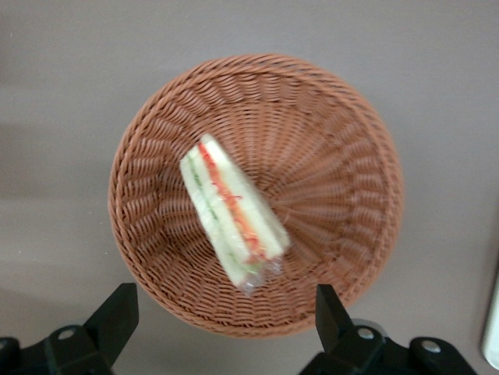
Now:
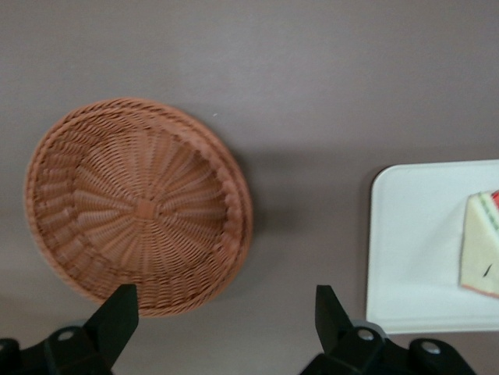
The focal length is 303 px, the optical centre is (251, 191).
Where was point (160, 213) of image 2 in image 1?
[272, 208]
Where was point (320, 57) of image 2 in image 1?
[490, 38]
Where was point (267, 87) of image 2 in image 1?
[422, 67]
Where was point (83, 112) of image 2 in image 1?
[216, 65]
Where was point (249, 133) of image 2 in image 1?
[390, 120]
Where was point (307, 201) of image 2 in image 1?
[440, 209]
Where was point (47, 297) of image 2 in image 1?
[97, 304]
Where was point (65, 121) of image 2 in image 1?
[190, 75]
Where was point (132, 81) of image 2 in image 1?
[261, 41]
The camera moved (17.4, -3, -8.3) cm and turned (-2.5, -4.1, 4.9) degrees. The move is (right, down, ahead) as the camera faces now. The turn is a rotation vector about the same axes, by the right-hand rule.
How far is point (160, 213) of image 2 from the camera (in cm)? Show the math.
In image 1: (272, 208)
Lens distortion: small
Without the rotation = (272, 208) rotated by (2.5, 4.1, -4.9) degrees = (295, 192)
Shift in x = 295 − 160 = 135 px
Pixels from centre = 295 − 251 = 44 px
Depth = (focal length × move right − pixels from centre × move ahead) ÷ shift = (303 × 17.4 − 44 × (-8.3)) ÷ 135 = (5272.2 − (-365.2)) ÷ 135 = 5637.4 ÷ 135 = 41.8 cm
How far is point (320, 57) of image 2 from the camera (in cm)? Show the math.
In image 1: (490, 38)
Lens distortion: small
Without the rotation = (490, 38) rotated by (2.5, 4.1, -4.9) degrees = (518, -12)
Shift in x = 518 − 320 = 198 px
Pixels from centre = 518 − 251 = 267 px
Depth = (focal length × move right − pixels from centre × move ahead) ÷ shift = (303 × 17.4 − 267 × (-8.3)) ÷ 198 = (5272.2 − (-2216.1)) ÷ 198 = 7488.3 ÷ 198 = 37.8 cm
